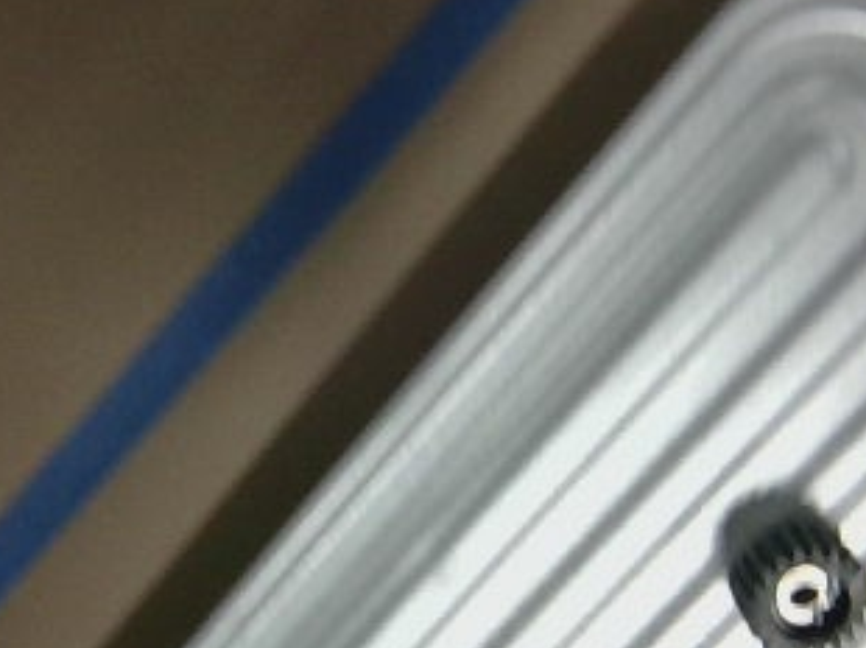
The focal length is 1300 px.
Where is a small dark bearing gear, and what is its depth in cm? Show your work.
Pixel: (797, 587)
Opposite edges: (740, 506), (840, 643)
Size in pixels = √((840 − 740)² + (643 − 506)²) = 170 px
Physical size ≈ 3.3 cm
Distance from the camera = focal length × physical size ÷ size in pixels = 1300 × 3.3 ÷ 170 = 25.2 cm
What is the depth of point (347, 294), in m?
0.230
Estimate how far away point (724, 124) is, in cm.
21.8
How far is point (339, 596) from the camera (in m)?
0.243
